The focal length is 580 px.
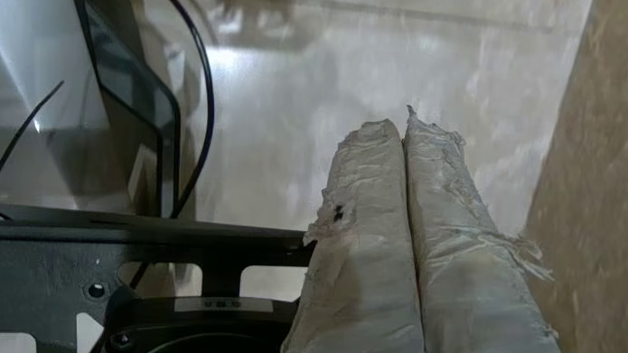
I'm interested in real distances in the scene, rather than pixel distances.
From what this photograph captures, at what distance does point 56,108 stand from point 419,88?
42.6 centimetres

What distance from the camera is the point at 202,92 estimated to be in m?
0.683

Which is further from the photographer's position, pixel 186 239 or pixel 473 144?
pixel 473 144

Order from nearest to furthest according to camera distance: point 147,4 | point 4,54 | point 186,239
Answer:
point 186,239 < point 4,54 < point 147,4

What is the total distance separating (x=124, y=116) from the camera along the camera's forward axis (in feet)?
1.511

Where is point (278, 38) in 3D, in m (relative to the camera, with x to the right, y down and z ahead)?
(-0.039, -0.157, 0.663)

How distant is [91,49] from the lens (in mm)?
432

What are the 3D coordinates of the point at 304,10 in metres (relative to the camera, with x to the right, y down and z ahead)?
(-0.010, -0.186, 0.652)

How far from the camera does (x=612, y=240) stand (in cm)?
64.6

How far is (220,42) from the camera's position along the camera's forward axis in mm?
660

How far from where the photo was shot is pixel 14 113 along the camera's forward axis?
0.420 m

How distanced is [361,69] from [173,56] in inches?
8.48

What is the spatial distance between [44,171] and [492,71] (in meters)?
0.515

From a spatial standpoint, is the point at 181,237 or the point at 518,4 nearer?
the point at 181,237

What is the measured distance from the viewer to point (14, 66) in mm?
410

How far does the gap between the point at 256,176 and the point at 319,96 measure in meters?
0.131

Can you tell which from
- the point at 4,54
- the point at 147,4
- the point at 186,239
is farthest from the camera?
the point at 147,4

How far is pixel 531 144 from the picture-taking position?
768 mm

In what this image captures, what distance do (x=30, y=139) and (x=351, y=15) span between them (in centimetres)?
37.2

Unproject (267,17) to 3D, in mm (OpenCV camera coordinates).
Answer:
(-52, -177, 652)

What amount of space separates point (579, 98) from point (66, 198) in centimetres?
59.3

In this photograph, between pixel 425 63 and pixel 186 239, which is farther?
pixel 425 63

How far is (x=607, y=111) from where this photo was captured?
660 millimetres
